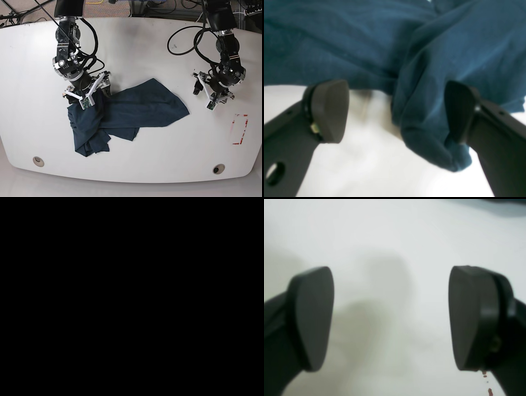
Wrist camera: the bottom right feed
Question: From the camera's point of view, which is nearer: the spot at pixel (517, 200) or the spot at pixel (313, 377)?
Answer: spot at pixel (517, 200)

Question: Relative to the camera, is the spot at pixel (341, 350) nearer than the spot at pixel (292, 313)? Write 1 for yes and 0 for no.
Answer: 0

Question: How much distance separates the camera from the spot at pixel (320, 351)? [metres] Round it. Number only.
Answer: 0.10

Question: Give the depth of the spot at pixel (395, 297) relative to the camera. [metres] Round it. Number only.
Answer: 0.17

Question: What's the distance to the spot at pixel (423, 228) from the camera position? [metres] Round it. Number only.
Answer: 0.16

